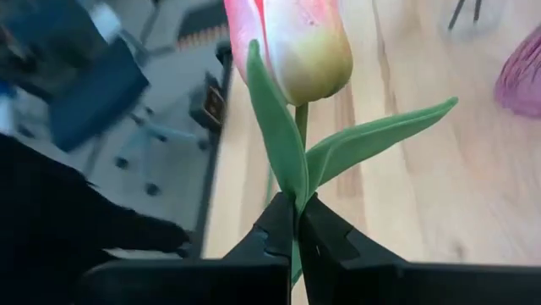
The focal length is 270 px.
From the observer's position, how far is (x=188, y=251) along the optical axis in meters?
0.330

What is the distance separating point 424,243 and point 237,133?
0.841 feet

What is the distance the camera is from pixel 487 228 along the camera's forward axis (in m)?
0.225

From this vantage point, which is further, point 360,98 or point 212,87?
point 212,87

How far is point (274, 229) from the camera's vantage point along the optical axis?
0.071 metres

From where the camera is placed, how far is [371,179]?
28.1cm

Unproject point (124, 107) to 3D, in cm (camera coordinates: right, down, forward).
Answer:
(-66.6, -21.2, 123.1)

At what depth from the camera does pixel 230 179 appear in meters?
0.351

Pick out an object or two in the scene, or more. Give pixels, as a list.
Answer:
- pink tulip (296, 42)

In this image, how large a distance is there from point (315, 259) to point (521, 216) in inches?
9.49

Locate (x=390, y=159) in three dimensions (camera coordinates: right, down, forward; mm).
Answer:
(123, 6, 283)

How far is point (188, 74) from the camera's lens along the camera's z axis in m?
1.825

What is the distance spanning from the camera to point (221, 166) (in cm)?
36.6

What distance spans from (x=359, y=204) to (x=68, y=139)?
1311 millimetres

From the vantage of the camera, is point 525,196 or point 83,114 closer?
point 525,196

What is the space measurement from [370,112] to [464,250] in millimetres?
164

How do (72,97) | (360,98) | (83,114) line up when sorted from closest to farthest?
(360,98), (83,114), (72,97)

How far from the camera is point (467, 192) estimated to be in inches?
9.55
